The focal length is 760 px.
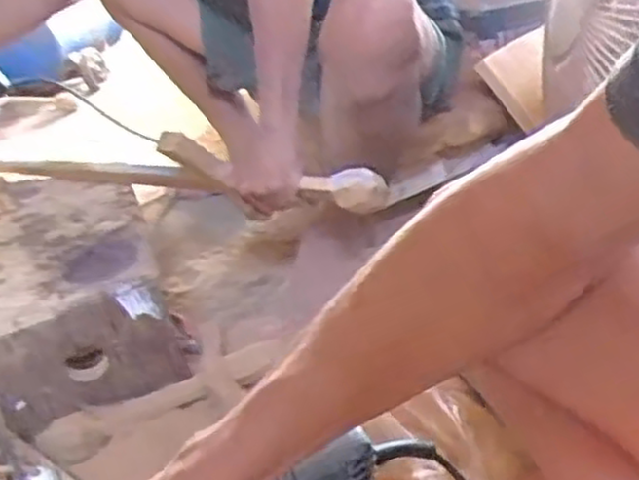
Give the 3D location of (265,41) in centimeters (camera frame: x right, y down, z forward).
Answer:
(-10.8, -39.6, 151.2)

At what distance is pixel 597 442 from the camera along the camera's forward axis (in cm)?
40.3

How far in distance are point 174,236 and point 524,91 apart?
0.642 m

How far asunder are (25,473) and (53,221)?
353 mm

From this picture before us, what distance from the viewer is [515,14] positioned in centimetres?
129.2

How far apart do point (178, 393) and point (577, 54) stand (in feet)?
1.952

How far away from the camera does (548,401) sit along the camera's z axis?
40.3 cm

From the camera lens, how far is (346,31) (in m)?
0.769

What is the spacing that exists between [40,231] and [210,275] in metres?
0.309

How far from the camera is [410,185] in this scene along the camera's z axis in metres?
1.172

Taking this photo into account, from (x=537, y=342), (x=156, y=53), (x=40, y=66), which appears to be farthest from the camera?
(x=40, y=66)

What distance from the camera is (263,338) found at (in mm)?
1049

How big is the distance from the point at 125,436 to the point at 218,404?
116 millimetres

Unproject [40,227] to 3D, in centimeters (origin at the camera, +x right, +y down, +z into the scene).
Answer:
(-37.3, -1.6, 102.1)

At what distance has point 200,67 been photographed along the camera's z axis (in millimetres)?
1432

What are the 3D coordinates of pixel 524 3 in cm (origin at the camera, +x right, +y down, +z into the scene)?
(35.5, -40.8, 129.9)

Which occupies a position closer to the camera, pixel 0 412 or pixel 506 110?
pixel 0 412

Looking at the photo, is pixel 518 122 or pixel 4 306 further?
pixel 518 122

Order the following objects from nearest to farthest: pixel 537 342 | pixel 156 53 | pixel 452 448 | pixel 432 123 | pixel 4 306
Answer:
pixel 537 342 → pixel 452 448 → pixel 4 306 → pixel 432 123 → pixel 156 53

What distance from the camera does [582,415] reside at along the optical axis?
15.87 inches

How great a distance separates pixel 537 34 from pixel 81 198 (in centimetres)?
71.8

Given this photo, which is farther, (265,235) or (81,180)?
(265,235)

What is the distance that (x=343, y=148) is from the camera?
89.6cm
